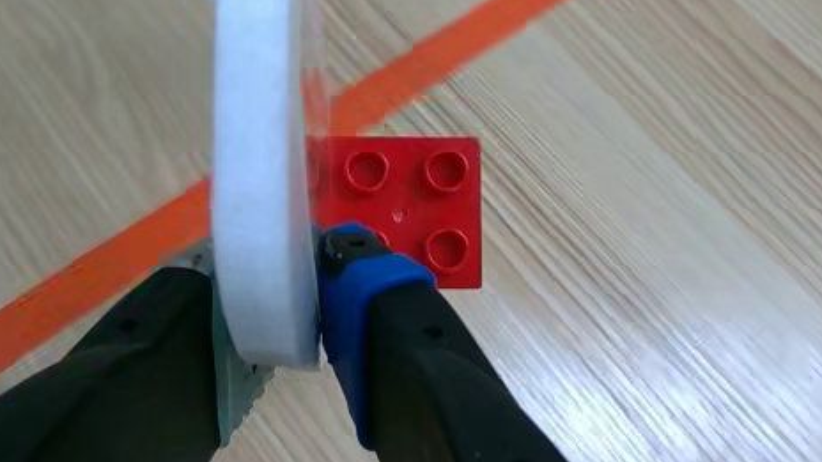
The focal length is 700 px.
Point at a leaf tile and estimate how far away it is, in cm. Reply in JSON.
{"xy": [264, 211], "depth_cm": 8.9}
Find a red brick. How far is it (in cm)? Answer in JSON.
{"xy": [411, 211], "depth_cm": 15.1}
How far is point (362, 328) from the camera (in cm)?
10.4
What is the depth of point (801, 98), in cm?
28.7
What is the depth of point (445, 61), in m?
0.287
